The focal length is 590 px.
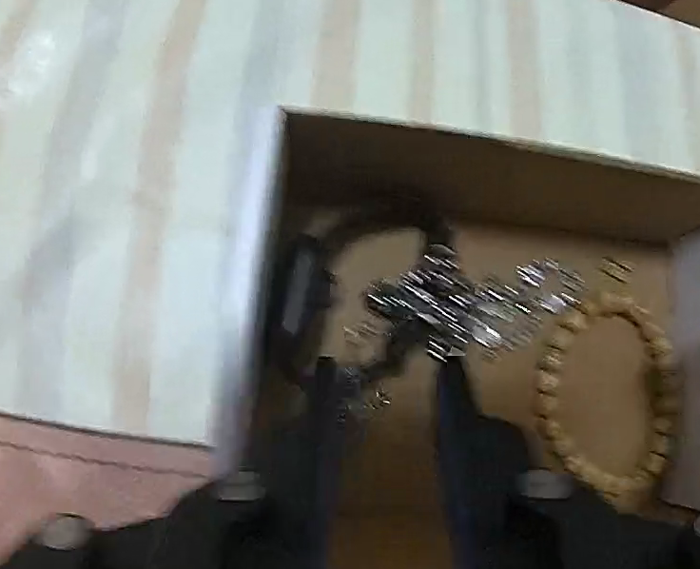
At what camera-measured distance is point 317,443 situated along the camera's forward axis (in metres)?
0.090

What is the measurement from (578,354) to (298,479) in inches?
6.63

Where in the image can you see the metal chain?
(453, 308)

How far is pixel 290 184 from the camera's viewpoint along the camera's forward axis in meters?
0.193

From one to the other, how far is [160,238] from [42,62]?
0.098m

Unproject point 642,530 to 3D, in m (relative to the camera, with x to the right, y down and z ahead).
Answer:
(0.041, 0.036, 0.071)

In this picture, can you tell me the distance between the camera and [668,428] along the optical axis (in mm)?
213

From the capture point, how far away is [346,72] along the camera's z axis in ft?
0.741

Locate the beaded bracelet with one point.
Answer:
(610, 393)

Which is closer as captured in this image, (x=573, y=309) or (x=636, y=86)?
(x=573, y=309)

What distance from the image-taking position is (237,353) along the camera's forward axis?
5.34 inches

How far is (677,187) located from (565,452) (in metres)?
0.106

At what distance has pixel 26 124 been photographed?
0.206 m

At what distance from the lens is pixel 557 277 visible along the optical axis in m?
0.222

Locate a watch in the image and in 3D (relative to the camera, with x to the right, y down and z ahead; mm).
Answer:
(301, 298), at (-15, 4, 177)

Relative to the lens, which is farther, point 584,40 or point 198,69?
point 584,40

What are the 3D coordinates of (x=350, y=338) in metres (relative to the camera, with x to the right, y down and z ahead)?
(0.000, 0.019, 0.209)

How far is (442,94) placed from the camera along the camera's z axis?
0.230 m

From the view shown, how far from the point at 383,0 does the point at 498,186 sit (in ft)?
0.361

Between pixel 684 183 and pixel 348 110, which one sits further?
pixel 348 110
